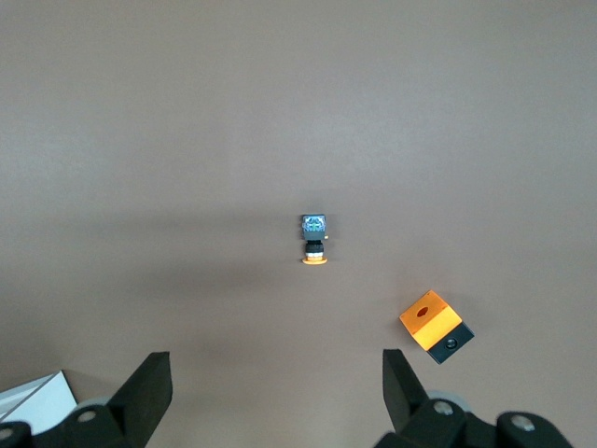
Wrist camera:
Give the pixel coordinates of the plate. I can't answer that: there isn't a plate in the photo.
